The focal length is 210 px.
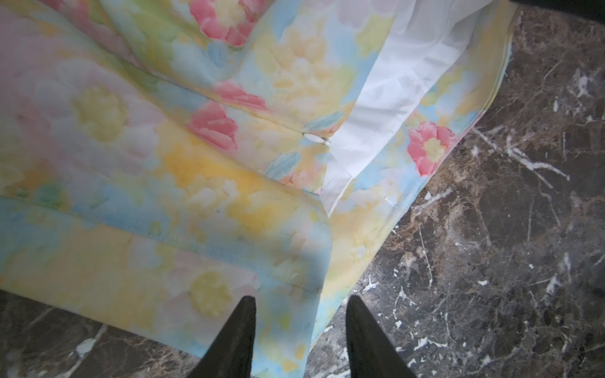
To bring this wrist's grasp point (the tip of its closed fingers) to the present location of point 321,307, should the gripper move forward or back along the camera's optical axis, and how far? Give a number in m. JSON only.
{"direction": "forward", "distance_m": 0.049}

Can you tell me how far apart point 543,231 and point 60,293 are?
0.358m

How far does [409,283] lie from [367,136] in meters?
0.109

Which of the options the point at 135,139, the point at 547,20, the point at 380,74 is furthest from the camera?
the point at 547,20

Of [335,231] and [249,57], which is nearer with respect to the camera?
[249,57]

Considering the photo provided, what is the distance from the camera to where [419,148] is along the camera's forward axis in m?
0.165

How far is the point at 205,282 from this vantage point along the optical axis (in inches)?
4.54

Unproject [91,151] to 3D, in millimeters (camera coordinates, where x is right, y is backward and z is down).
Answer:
(-104, -106, -18)

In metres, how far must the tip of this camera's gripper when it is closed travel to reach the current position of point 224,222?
0.058

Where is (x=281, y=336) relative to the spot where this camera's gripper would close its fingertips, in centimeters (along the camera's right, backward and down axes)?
(-0.9, -2.4, 2.6)

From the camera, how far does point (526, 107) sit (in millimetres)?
199

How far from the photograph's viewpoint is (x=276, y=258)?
0.398ft

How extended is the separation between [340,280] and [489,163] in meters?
0.165

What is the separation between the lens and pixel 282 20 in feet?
0.348

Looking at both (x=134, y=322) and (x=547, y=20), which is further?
(x=547, y=20)

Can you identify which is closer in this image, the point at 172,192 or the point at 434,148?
the point at 172,192

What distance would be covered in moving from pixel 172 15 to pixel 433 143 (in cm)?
19.2

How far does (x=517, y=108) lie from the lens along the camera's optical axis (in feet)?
0.645

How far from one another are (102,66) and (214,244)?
10.1 centimetres

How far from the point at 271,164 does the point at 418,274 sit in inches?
5.45

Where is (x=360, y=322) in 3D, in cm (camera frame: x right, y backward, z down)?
(2.2, -7.7, 4.5)

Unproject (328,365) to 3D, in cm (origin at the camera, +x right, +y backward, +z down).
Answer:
(2.0, -14.6, 11.4)

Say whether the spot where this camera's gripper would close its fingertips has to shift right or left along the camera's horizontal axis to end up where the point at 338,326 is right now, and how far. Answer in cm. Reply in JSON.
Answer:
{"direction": "right", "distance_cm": 2.8}

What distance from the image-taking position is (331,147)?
0.473 feet

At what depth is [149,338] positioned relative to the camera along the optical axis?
0.368 feet

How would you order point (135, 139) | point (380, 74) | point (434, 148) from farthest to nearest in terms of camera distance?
point (434, 148)
point (380, 74)
point (135, 139)

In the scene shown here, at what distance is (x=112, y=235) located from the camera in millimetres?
112
